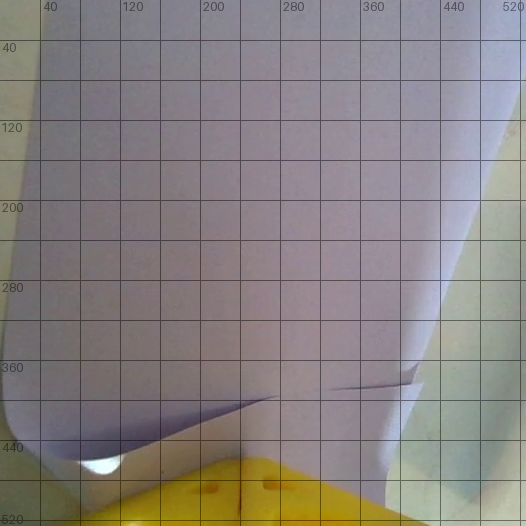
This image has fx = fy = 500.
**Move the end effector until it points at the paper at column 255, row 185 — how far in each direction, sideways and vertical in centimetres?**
The move is 0.2cm right and 5.5cm up.

